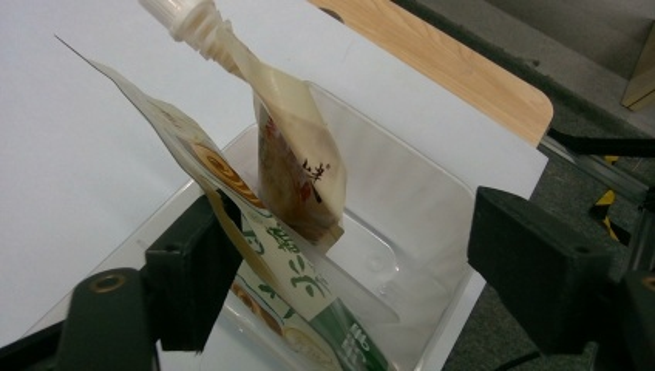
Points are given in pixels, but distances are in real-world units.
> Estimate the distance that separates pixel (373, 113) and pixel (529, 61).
123.5cm.
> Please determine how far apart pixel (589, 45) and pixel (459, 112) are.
141.8cm.
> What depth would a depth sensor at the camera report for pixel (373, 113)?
29.1cm.
